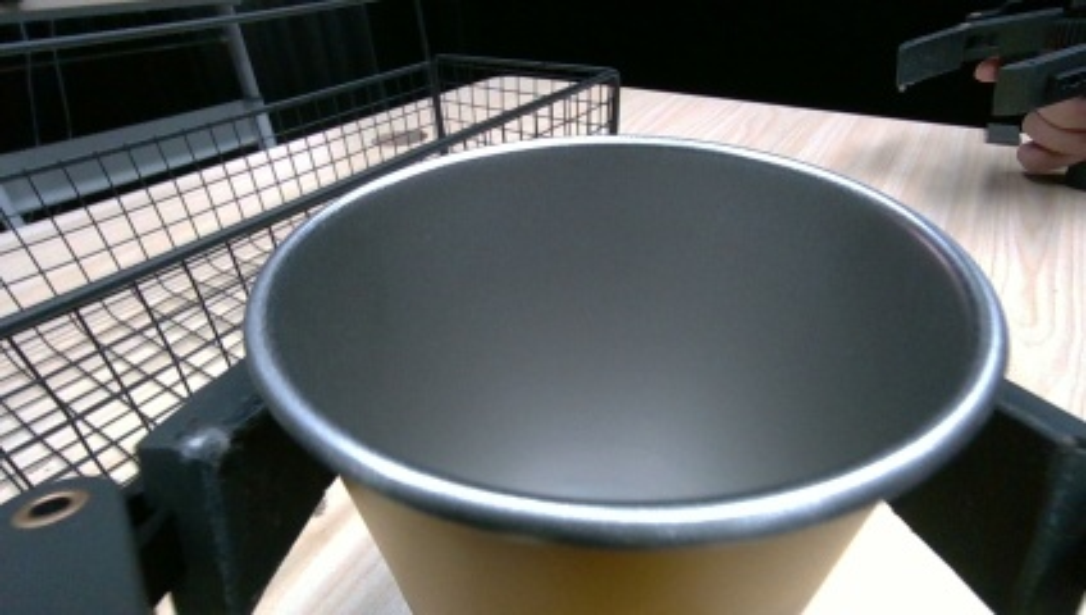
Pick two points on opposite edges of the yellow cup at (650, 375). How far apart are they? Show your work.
Actual size ≈ 6.2 cm
Edges: (252, 375), (1002, 375)
Apparent size = 1002 - 252 = 750 px
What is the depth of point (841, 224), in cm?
8.0
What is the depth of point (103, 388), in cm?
22.5
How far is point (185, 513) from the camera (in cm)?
5.9
